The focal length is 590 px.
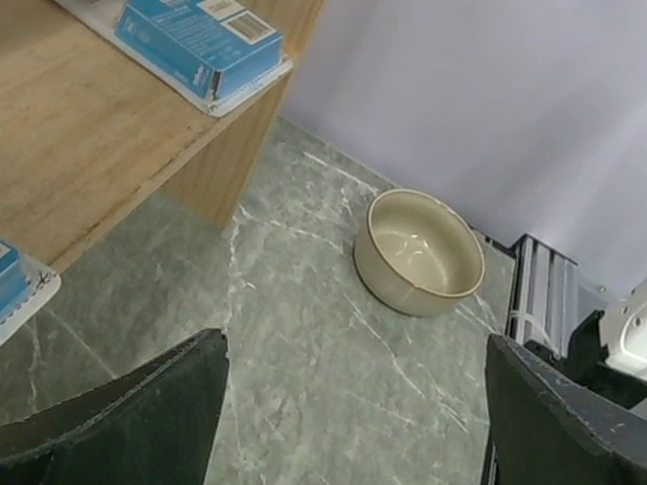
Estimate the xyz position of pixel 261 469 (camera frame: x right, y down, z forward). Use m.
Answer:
(-0.049, 0.180, 0.461)

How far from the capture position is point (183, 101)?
364 millimetres

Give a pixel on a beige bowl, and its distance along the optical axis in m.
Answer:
(418,250), 0.683 m

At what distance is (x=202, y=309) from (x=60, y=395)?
137 millimetres

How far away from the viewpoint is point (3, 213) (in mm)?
270

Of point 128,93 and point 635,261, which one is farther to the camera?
point 635,261

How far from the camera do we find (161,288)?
0.531 meters

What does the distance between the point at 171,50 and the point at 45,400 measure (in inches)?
10.36

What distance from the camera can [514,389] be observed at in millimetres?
112

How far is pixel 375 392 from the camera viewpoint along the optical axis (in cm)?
54.7

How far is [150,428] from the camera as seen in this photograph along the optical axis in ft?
0.334

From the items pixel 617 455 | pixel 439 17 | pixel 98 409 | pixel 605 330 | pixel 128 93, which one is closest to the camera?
pixel 617 455

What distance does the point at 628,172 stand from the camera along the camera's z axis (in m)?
0.709

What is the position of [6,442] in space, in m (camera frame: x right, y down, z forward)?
(-0.042, 0.027, 0.080)

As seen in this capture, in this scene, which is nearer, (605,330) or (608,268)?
(605,330)

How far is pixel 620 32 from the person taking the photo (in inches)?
24.25

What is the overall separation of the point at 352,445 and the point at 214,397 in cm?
39.4

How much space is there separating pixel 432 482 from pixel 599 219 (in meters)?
0.449
